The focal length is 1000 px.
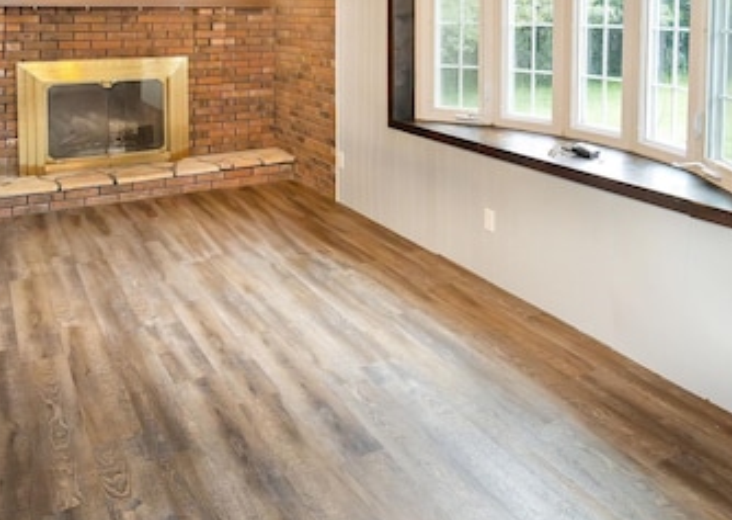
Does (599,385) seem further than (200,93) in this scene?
No

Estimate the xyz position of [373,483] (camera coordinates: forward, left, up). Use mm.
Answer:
(3050, -24, -691)

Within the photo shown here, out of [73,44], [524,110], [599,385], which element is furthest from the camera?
[73,44]

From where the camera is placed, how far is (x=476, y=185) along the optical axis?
533cm

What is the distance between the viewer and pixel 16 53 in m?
7.05

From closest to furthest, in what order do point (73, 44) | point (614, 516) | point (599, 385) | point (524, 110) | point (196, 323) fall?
point (614, 516) → point (599, 385) → point (196, 323) → point (524, 110) → point (73, 44)

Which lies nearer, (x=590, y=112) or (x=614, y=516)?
(x=614, y=516)

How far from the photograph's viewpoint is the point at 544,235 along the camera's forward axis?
4.72m

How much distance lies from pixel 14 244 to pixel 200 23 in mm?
2474

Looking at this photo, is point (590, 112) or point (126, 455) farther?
point (590, 112)

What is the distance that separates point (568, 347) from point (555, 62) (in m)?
1.82

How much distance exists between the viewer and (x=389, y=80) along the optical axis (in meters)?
6.17

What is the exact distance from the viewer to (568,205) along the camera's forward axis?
4522 mm

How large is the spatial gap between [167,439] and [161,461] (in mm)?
170

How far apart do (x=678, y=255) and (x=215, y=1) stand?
15.8 feet

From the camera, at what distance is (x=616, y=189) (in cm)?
412

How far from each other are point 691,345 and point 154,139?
16.3 ft

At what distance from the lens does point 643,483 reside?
3008 mm

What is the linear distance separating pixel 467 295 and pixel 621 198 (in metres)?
1.15

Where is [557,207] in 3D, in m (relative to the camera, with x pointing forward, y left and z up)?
(4.61, -0.89, 0.24)

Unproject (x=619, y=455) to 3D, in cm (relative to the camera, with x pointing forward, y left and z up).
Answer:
(321, -83, -64)

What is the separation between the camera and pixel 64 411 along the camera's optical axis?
3.65m

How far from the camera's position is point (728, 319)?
3523 mm
